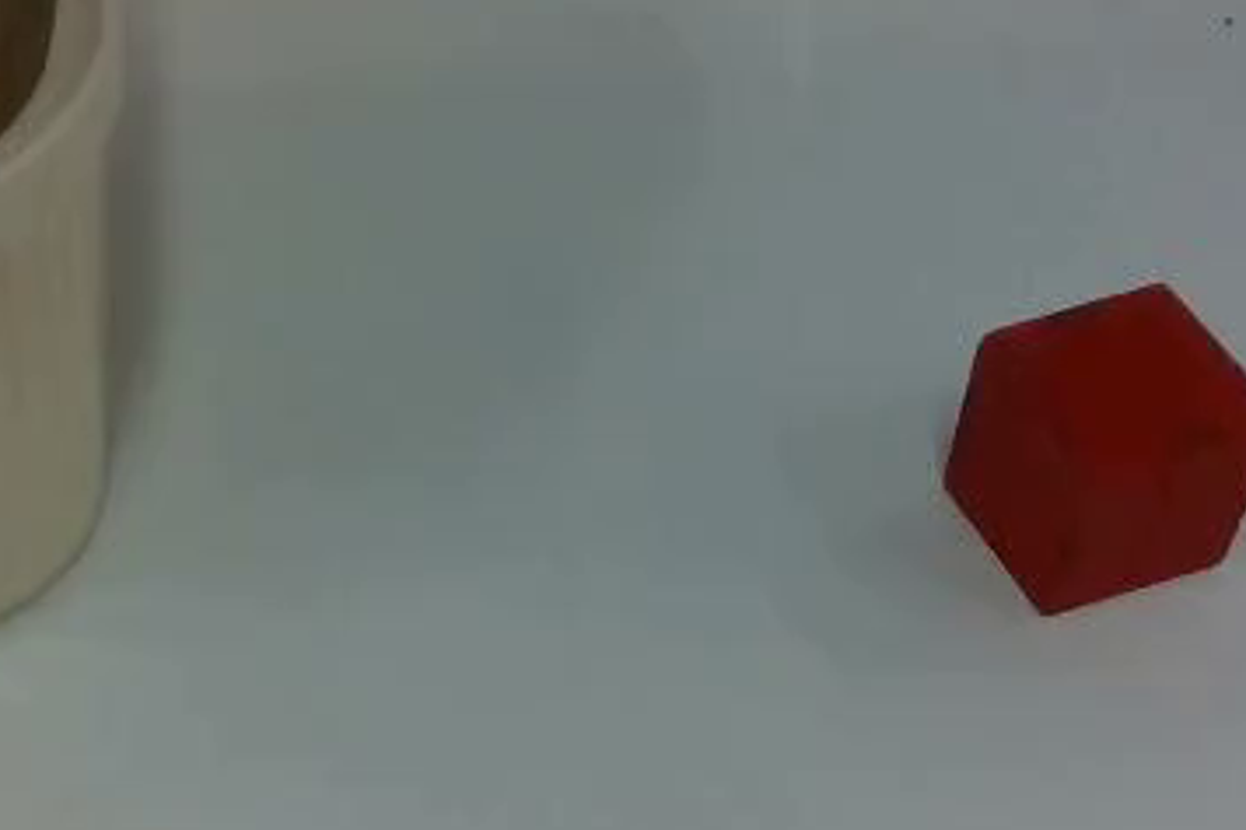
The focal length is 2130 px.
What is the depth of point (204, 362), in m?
0.575
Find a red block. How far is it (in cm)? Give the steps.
Location: (1114, 446)
Edge pixels: (1071, 310), (1153, 585)
Apparent span = √((1153 - 1071)² + (585 - 310)²) = 287 px
True span ≈ 6.9 cm
Distance from the camera = focal length × true span / apparent span = 2130 × 6.9 / 287 = 51.2 cm
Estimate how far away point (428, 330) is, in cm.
58.2
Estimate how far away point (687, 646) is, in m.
0.507
